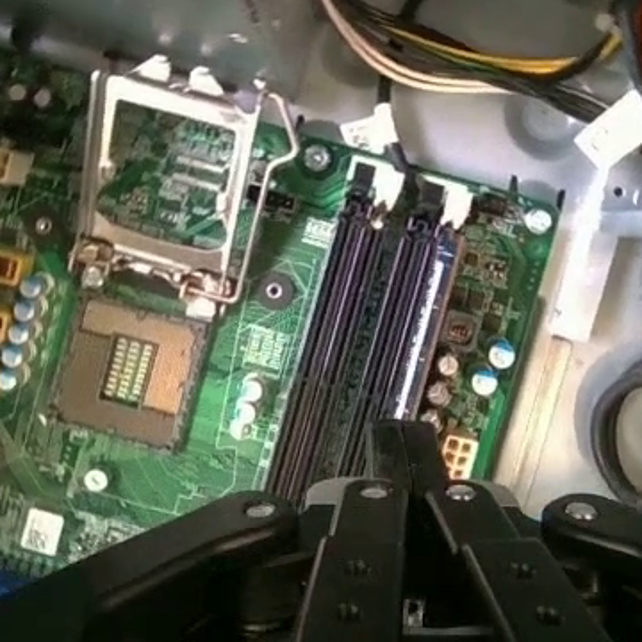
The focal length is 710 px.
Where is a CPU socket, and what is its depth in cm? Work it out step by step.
Position in the image: (139, 371)
Endpoints: (66, 357), (195, 389)
Size in pixels = √((195 - 66)² + (389 - 357)²) = 133 px
True size ≈ 4.2 cm
Distance = focal length · true size / size in pixels = 710 · 4.2 / 133 = 22.4 cm
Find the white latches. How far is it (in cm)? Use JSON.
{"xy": [443, 195], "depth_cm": 20.5}
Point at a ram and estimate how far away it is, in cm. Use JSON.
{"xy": [428, 323], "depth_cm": 20.9}
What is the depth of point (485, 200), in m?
0.218
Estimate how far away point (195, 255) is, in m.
0.213
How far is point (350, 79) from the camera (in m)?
0.229
